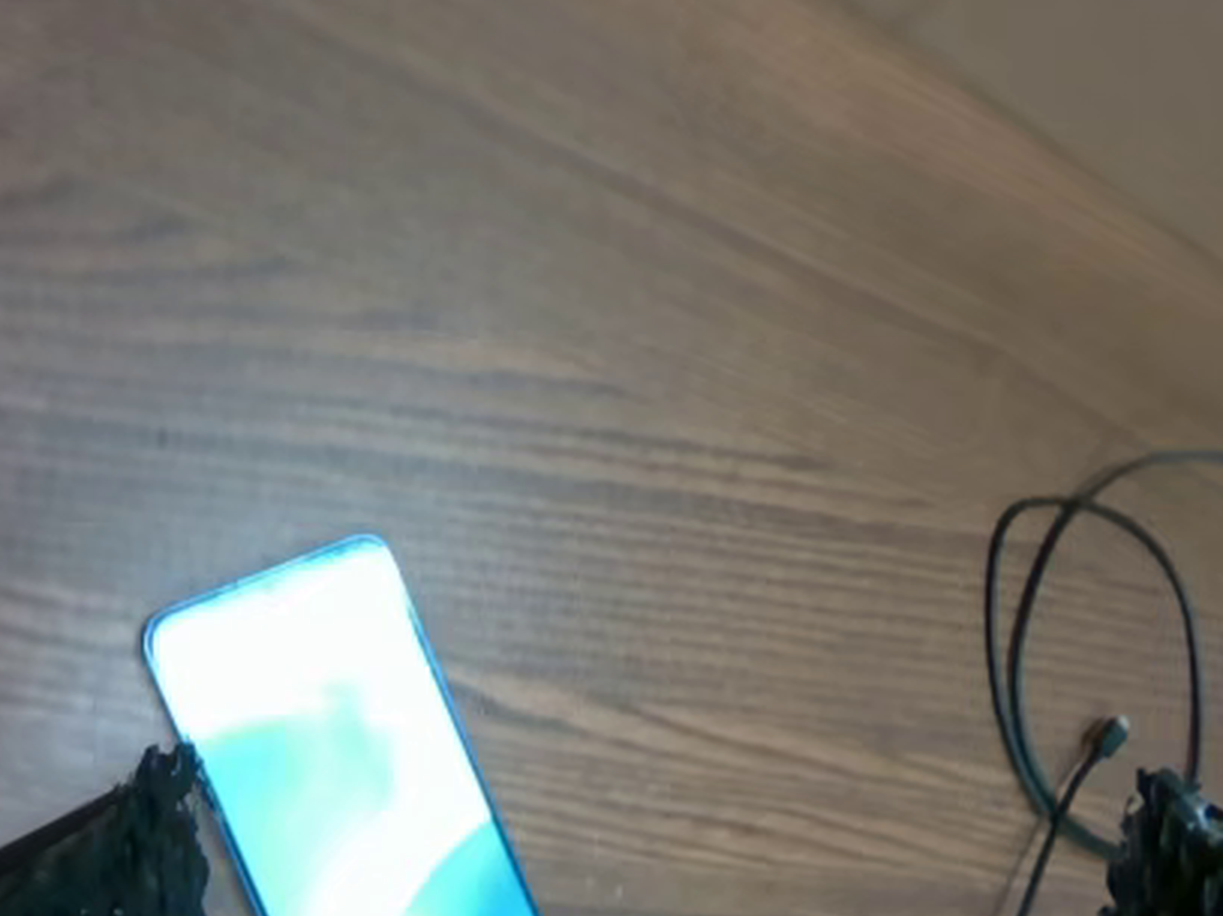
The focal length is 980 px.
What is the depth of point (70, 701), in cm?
26.8
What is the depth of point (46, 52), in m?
0.296
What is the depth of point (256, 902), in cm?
27.8
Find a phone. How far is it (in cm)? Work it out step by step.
Location: (292, 665)
Edge pixels: (235, 852), (471, 756)
Apparent span = sqrt((471 - 235)**2 + (852 - 756)**2) = 255 px
Physical span ~ 7.4 cm
Depth = focal length * physical span / apparent span = 980 * 7.4 / 255 = 28.4 cm
